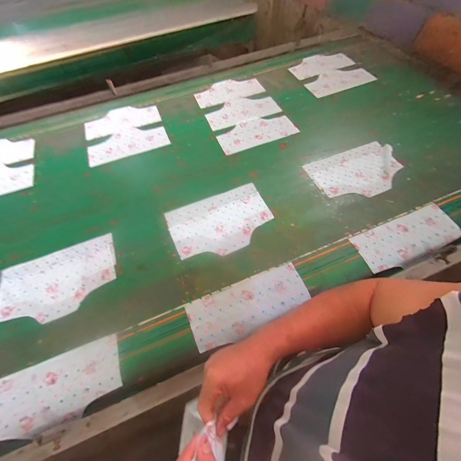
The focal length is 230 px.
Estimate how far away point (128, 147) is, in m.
0.970
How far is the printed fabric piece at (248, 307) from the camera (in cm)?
61.3
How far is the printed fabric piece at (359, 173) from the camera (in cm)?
81.8
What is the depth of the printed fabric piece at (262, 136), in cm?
95.6
